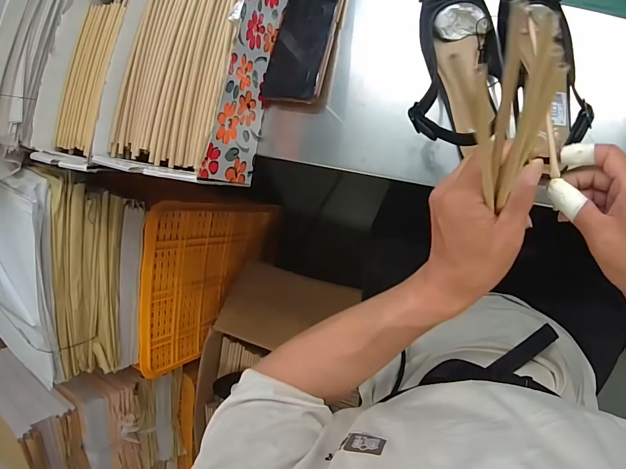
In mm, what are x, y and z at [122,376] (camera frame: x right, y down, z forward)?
(-473, 353, 869)

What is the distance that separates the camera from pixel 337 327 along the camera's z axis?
14.81 inches

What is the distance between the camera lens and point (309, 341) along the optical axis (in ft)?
1.269

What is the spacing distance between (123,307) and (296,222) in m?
0.672

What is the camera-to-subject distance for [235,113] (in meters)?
0.431

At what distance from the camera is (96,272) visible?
70.2cm

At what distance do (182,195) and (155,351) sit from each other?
372mm

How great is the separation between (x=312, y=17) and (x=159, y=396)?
3.381 ft

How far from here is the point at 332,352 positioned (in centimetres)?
36.9

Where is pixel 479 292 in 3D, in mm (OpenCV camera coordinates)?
(130, 49, 302)

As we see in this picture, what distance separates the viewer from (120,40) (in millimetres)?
465

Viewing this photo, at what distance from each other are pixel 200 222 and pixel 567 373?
0.824 metres

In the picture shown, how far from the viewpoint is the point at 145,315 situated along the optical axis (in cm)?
83.2

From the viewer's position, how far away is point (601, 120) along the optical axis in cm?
117.2

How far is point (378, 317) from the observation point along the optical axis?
1.149 ft

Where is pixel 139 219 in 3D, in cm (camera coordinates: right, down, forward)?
(-35.7, -1.9, 77.9)
